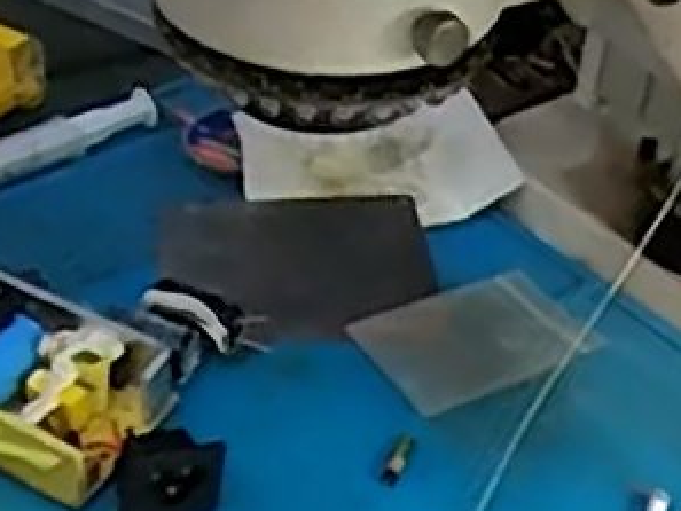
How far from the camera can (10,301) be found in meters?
0.452

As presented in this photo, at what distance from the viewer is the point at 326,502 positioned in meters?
0.416

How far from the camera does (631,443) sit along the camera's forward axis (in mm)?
440

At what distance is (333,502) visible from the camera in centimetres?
41.7

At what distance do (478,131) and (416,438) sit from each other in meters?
0.143

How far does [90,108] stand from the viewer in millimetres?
539

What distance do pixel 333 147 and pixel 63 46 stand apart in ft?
0.429

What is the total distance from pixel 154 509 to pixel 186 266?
118mm

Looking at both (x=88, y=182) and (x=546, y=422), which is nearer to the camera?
(x=546, y=422)

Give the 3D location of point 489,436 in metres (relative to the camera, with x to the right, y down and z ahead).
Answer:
(0.046, 0.056, 0.441)

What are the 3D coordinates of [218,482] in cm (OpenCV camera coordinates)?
(-3.5, 6.6, 40.2)

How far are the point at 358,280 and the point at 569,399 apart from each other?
0.086 metres

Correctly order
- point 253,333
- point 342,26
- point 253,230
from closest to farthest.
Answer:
point 342,26, point 253,333, point 253,230

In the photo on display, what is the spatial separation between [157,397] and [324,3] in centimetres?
17.0

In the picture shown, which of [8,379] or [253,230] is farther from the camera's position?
[253,230]

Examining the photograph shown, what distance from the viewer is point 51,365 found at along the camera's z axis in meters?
0.419

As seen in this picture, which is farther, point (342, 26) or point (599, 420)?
point (599, 420)

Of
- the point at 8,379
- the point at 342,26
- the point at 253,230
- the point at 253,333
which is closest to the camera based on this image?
the point at 342,26

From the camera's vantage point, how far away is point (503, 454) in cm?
43.6

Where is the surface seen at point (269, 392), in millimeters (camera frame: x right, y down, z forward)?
(-23, 45, 453)

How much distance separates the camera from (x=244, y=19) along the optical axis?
31.8 cm

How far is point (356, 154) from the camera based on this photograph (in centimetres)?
54.5

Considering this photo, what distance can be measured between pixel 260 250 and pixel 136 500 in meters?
0.129
